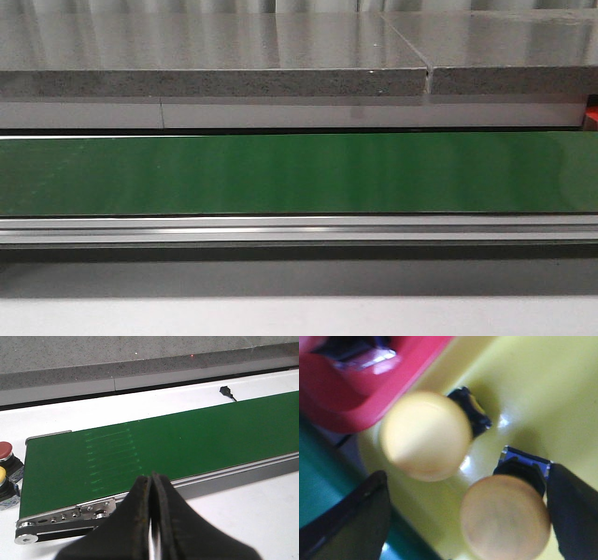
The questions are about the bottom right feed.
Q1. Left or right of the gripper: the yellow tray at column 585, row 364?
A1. right

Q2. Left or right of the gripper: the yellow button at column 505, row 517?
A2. right

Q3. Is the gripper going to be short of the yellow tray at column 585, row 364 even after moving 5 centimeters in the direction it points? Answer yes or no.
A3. yes

